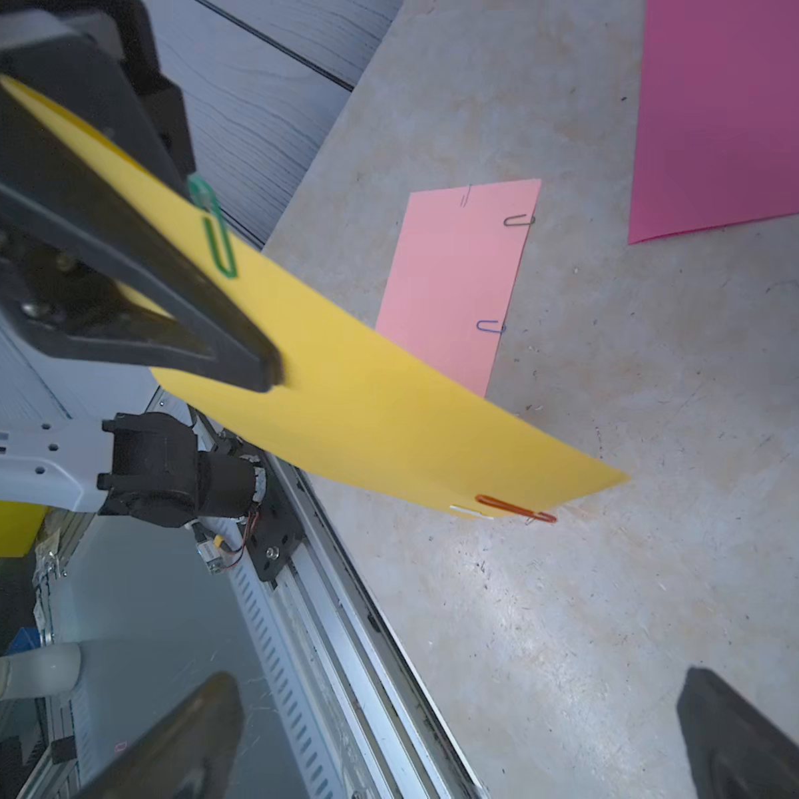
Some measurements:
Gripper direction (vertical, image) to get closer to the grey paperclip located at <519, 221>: up.
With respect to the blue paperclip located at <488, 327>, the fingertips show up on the left side of the frame.
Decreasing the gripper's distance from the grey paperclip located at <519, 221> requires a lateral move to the right.
